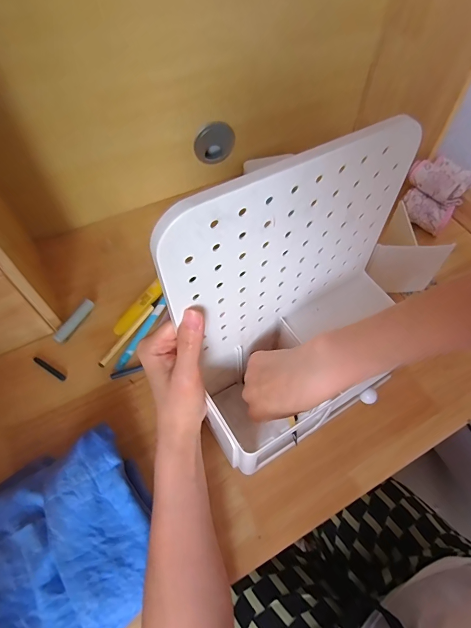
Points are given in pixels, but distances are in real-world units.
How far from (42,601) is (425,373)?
1.485 feet

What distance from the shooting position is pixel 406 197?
0.56 m

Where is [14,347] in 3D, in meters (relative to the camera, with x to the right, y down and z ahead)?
(-0.276, 0.044, 0.473)

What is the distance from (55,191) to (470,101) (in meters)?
0.68

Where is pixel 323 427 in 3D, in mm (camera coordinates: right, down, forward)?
(102, 133, 412)

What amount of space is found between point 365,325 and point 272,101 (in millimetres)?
460

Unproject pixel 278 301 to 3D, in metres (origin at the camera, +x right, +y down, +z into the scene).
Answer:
(0.041, -0.011, 0.343)

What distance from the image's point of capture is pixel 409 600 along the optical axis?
0.43 m

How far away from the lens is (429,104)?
568 millimetres

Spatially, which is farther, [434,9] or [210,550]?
[434,9]

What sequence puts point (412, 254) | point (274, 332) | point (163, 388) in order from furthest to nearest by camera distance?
point (412, 254), point (274, 332), point (163, 388)

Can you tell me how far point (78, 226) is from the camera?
569 millimetres

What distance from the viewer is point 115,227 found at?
0.58 meters

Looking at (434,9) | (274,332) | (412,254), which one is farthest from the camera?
(434,9)

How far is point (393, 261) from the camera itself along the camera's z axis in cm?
45.8

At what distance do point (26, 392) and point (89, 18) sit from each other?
1.422ft

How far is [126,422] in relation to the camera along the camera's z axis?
41.9 centimetres

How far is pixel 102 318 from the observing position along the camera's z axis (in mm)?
489

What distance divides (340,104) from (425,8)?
17.2 cm

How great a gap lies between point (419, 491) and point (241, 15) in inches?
47.68

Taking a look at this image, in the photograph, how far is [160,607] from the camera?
0.29m

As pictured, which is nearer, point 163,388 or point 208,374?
point 163,388

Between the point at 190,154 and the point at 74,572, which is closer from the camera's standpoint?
the point at 74,572
